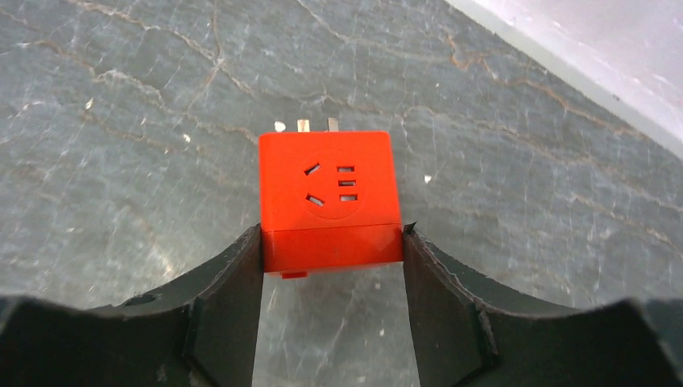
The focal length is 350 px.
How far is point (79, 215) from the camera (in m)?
0.19
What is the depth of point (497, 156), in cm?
23.0
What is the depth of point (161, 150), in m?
0.20
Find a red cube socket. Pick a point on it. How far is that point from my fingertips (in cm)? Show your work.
Where the fingertips would meet: at (336, 233), depth: about 15.0 cm
Red cube socket: at (330, 211), depth: about 14.0 cm
Ahead = object depth - fingertip depth = 14.0 - 15.0 = -1.0 cm
Right of the fingertips: about -0.2 cm
Down from the fingertips: about -1.0 cm
Straight-line distance = sqrt(ahead^2 + right^2 + down^2) = sqrt((-1.0)^2 + (-0.2)^2 + (-1.0)^2) = 1.4 cm
